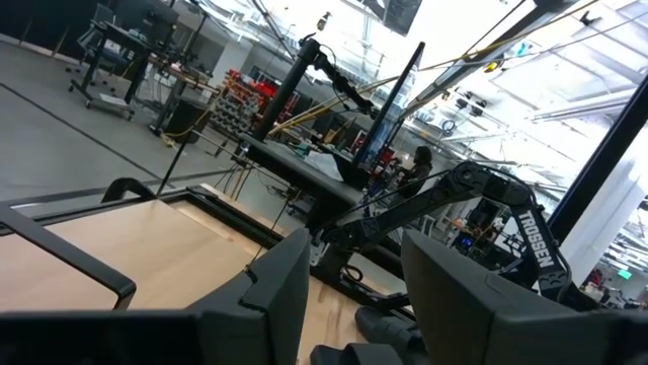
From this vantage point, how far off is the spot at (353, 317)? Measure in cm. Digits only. 65.3
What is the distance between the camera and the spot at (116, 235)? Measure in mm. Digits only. 414
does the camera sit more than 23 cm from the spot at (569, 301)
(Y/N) Y
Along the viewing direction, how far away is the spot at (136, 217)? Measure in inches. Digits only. 18.9
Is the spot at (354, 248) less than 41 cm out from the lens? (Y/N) N
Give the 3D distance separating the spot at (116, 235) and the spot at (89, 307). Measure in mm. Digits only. 139
